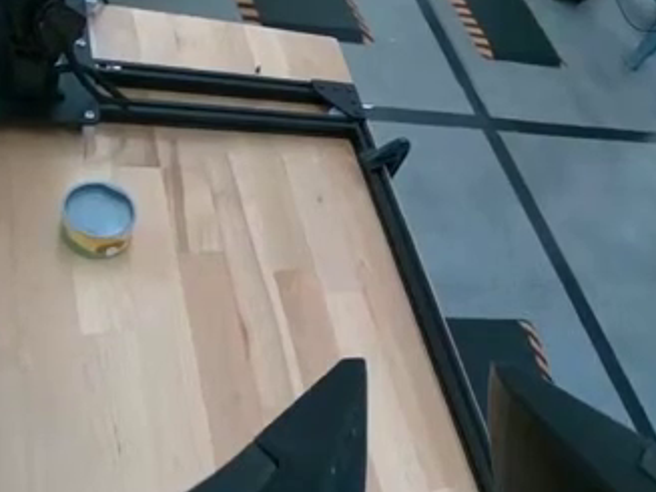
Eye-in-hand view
depth excess of the point at (494, 67) over the point at (273, 444): 269 cm
straight-line distance the point at (273, 444) to the point at (261, 225): 63 cm
distance the point at (494, 67) to the point at (410, 205): 103 cm
the point at (261, 225) vs the point at (131, 23) closest: The point at (261, 225)
the point at (388, 248) distance to camera: 74 cm
larger camera distance the point at (410, 205) or the point at (225, 127): The point at (410, 205)
